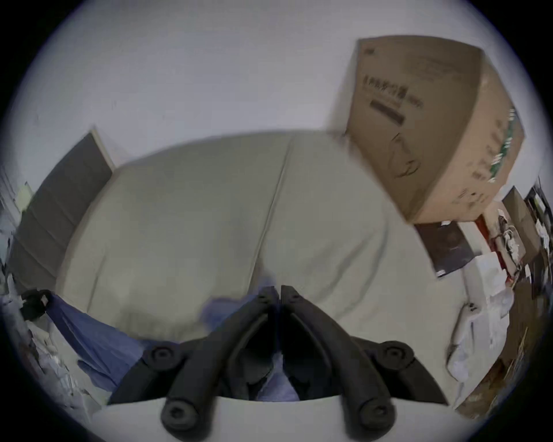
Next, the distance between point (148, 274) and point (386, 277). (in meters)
about 0.541 meters
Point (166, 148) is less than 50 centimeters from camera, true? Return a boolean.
false
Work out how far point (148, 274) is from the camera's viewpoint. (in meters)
about 0.303 meters
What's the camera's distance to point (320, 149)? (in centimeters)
about 59.4 centimeters
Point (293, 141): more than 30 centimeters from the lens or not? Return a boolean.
true
